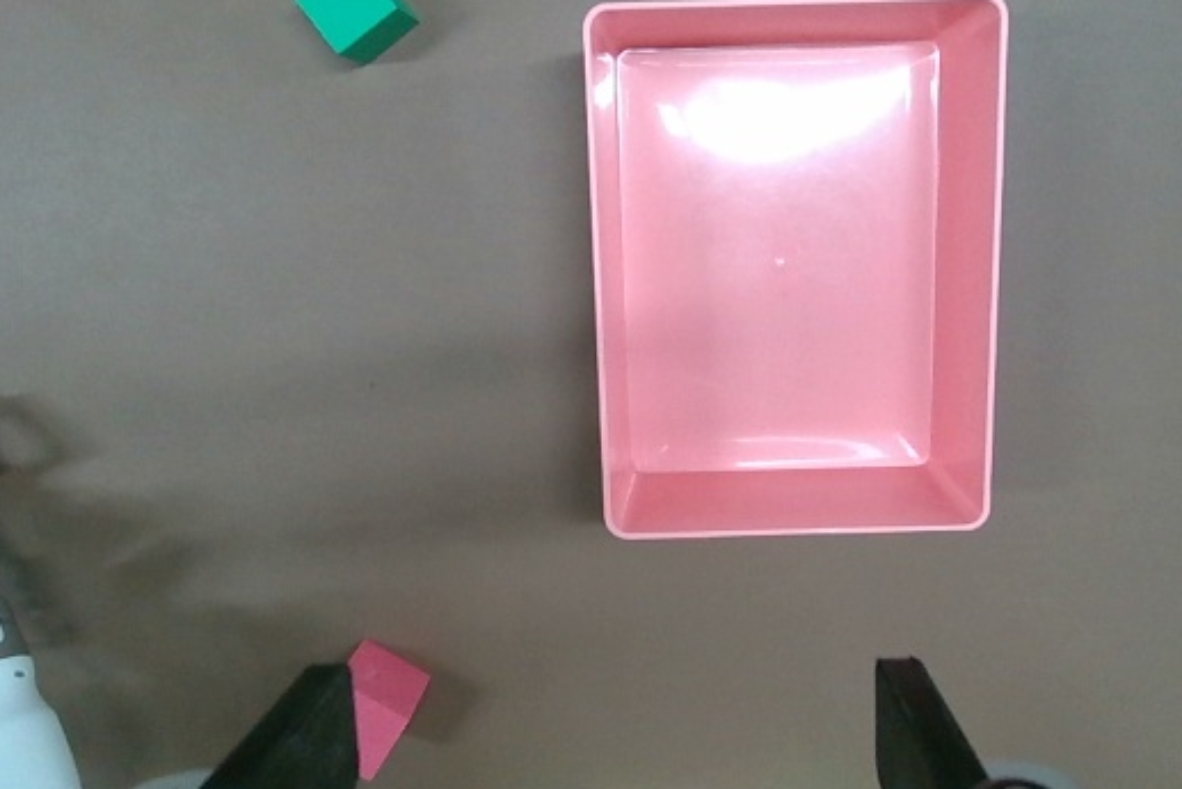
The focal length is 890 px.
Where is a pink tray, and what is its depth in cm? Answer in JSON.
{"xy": [794, 154], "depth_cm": 60.8}
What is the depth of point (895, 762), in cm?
13.6
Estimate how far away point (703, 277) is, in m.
0.627
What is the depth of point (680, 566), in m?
0.669
